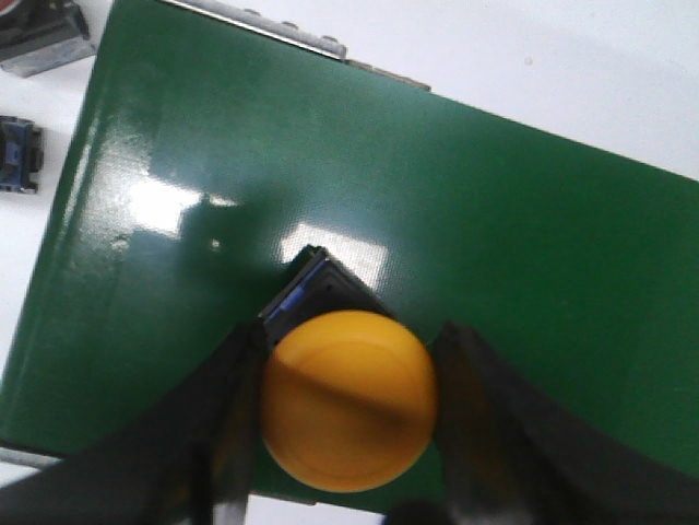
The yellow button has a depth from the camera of 11.8 cm.
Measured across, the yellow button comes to 3.9 cm.
